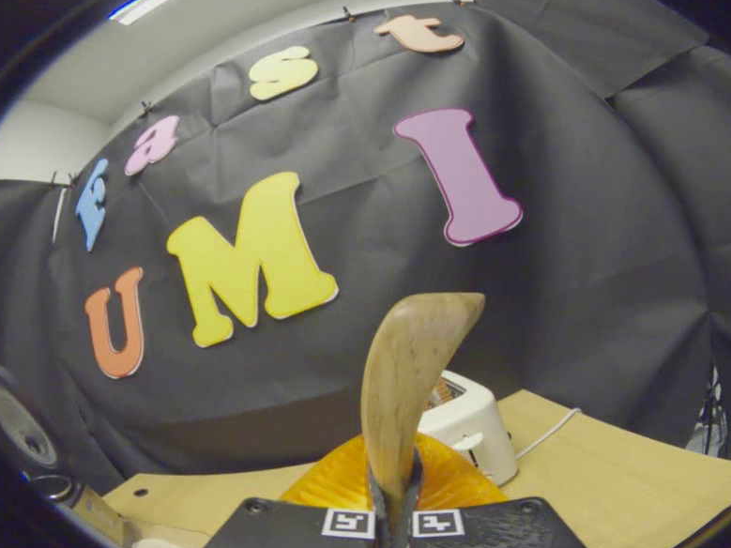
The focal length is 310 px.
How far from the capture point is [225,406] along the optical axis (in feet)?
1.885

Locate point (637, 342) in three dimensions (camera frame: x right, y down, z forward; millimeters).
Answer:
(578, 139, 452)

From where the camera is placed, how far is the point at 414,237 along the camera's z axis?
1.812 ft

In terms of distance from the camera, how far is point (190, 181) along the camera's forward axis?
2.200 feet

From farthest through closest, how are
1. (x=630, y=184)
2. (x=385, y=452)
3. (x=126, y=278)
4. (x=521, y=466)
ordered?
1. (x=126, y=278)
2. (x=630, y=184)
3. (x=521, y=466)
4. (x=385, y=452)

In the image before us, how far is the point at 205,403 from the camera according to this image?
0.581 meters

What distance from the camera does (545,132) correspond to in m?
0.514

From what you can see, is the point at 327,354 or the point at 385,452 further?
the point at 327,354

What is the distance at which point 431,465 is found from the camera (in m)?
0.090

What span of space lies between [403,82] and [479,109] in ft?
0.628

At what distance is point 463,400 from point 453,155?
495mm

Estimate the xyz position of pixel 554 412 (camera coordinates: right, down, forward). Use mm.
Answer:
(343, 275, 431)

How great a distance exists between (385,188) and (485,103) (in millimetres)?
328

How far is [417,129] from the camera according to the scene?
57.0 centimetres

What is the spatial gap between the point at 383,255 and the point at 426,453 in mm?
475

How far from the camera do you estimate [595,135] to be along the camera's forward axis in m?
0.477

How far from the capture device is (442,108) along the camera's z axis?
1.856 feet

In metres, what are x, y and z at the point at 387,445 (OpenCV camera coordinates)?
(0.006, 0.059, 0.081)

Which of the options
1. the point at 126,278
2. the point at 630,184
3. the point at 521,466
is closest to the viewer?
the point at 521,466

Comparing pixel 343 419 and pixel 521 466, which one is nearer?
pixel 521 466

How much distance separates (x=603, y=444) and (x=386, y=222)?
559mm

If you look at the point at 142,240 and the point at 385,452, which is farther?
the point at 142,240

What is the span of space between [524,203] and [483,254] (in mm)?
147
